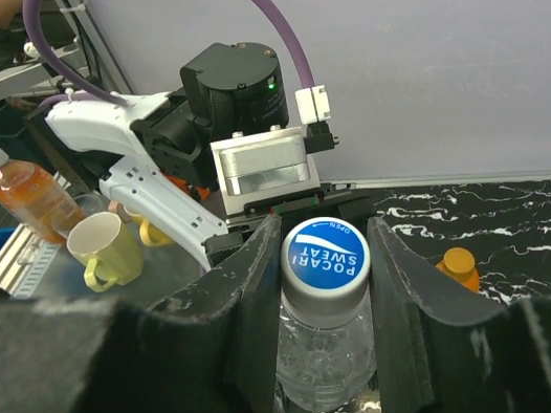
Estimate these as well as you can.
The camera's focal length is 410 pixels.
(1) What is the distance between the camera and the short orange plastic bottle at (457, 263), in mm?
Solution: Around 521 mm
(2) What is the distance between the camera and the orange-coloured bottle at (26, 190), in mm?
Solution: Around 686 mm
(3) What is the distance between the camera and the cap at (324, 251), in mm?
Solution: Around 127 mm
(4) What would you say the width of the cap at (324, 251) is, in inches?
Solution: Around 1.0 in
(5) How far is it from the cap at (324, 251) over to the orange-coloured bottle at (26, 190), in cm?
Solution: Around 75.9 cm
